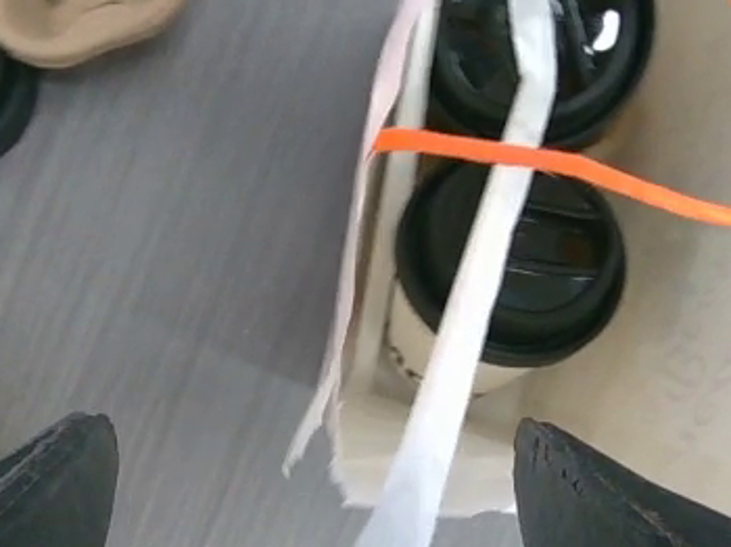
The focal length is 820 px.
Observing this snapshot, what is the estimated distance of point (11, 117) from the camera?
1.342 ft

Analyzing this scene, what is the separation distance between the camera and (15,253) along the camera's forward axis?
42.8 centimetres

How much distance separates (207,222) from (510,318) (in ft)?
0.656

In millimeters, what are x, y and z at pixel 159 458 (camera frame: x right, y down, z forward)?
(-109, 98, 426)

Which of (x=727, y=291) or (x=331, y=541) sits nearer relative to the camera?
(x=727, y=291)

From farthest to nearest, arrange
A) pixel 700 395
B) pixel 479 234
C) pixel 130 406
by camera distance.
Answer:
pixel 130 406 > pixel 700 395 > pixel 479 234

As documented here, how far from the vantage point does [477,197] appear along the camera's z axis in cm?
30.4

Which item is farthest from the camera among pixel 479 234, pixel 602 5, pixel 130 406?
pixel 130 406

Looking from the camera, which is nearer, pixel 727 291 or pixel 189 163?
pixel 727 291

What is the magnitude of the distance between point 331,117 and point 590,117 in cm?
17.6

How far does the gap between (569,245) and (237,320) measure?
0.193 meters

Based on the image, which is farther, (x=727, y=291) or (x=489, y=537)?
(x=489, y=537)

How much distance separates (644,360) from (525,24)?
5.24 inches

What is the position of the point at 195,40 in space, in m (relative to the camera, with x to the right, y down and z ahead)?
(-0.091, -0.123, 0.441)

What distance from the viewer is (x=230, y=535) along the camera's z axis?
0.425 m

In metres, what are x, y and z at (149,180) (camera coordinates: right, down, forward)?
(-0.115, -0.049, 0.435)

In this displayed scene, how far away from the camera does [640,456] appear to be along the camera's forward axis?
29.6 centimetres

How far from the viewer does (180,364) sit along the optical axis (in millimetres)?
429

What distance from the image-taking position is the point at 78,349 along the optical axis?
427 mm

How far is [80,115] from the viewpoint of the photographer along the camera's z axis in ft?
1.427

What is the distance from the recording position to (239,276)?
434 millimetres

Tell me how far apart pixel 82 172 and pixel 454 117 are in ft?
0.721

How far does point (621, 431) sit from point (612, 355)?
3.8 cm
